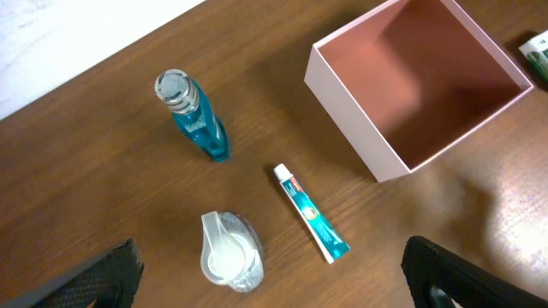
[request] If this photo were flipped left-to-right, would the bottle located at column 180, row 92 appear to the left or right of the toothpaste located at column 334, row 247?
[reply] Right
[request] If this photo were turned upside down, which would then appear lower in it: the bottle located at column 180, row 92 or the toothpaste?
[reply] The bottle
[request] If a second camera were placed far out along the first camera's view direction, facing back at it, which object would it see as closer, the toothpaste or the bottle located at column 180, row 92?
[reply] The toothpaste
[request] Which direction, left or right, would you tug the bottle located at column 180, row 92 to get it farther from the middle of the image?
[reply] Left
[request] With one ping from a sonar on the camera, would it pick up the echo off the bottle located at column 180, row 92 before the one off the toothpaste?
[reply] Yes
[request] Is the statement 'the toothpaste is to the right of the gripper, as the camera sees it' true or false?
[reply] True
